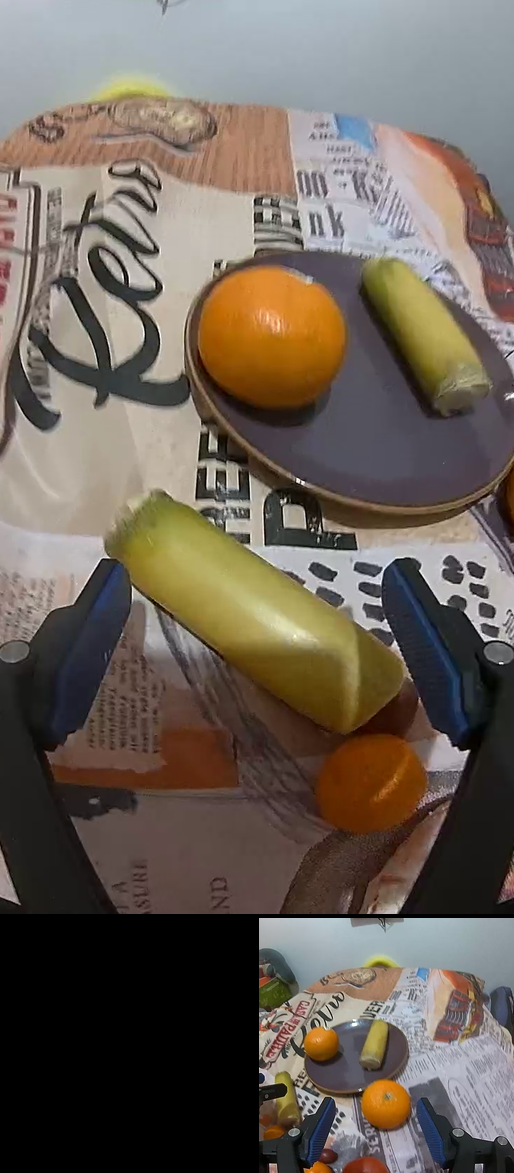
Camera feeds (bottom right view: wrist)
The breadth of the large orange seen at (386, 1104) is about 6.6 cm.
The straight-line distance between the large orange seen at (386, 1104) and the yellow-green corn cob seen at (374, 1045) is 11.3 cm.
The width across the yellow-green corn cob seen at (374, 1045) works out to 4.0 cm.
